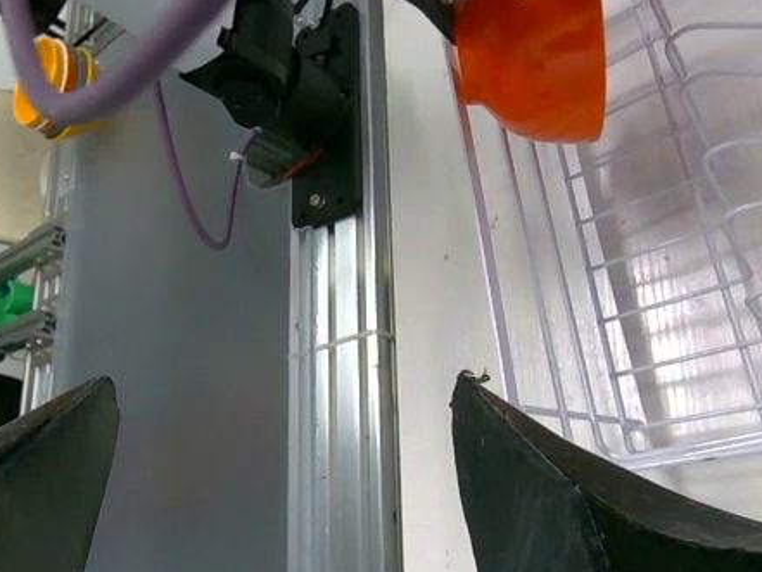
Which way do you shift the gripper sideways to widen the gap between it and the dish rack located at x=666, y=254?
(A) right
(B) left

(B)

Which sideways direction should the gripper take to line up with the orange bowl located at x=527, y=19?
(A) right
(B) left

(A)

Will the fingertips go beyond the orange bowl located at x=527, y=19 if the gripper is pushed forward 4in?
(A) Yes
(B) No

(B)

The dish rack located at x=666, y=254 doesn't move. Which direction in the frame, up or down, does the orange bowl located at x=527, y=19 have to travel to reach it?
(A) up
(B) down

(B)

would the gripper's fingertips end up short of the dish rack located at x=666, y=254 after going 10in forward?
(A) Yes
(B) No

(B)

